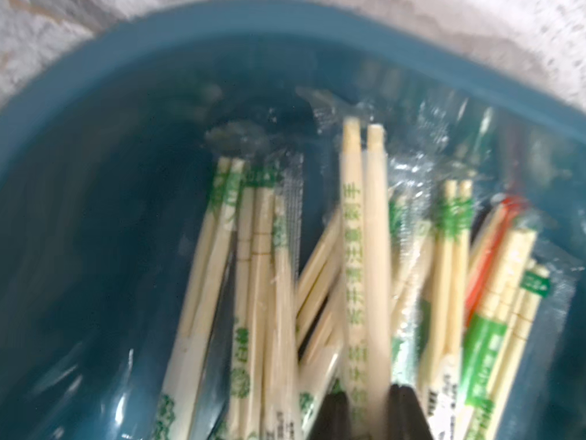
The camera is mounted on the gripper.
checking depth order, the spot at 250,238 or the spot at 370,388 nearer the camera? The spot at 370,388.
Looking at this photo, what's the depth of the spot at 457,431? Around 12.3 cm.
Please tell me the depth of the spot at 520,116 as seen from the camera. Around 6.9 cm.
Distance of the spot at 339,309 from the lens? Around 11.1 cm.
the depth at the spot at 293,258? Around 11.5 cm.
